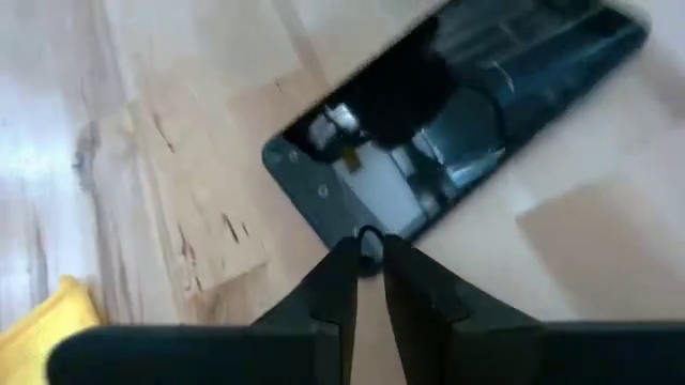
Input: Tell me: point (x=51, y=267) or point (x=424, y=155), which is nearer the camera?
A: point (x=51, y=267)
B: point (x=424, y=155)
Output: B
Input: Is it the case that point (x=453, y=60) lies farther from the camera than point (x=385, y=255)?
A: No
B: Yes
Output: B
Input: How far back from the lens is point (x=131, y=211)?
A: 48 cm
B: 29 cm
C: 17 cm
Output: C
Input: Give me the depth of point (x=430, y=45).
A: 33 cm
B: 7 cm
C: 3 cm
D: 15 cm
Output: D
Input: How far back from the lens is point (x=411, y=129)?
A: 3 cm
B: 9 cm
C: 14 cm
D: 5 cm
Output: C
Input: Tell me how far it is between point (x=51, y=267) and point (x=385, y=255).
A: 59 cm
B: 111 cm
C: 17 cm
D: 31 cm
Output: C
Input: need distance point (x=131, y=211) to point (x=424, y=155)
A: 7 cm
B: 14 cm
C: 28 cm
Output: B
